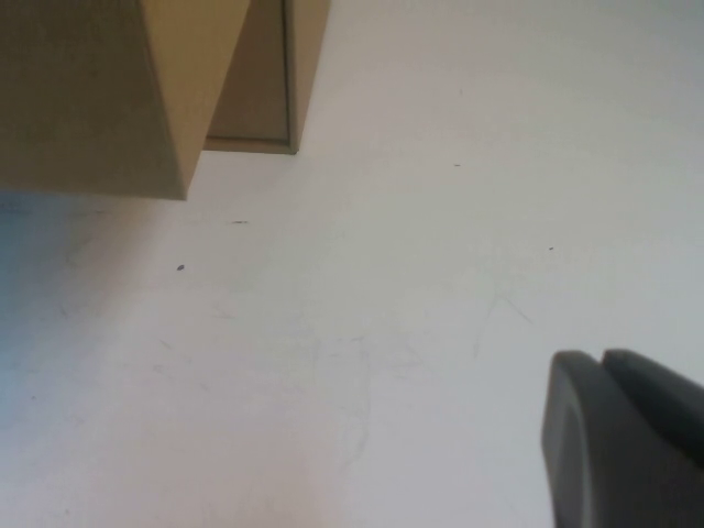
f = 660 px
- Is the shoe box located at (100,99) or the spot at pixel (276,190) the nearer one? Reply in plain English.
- Closer: the shoe box located at (100,99)
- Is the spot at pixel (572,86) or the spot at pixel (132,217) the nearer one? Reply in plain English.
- Closer: the spot at pixel (132,217)
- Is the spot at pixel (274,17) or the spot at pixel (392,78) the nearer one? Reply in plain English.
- Closer: the spot at pixel (274,17)
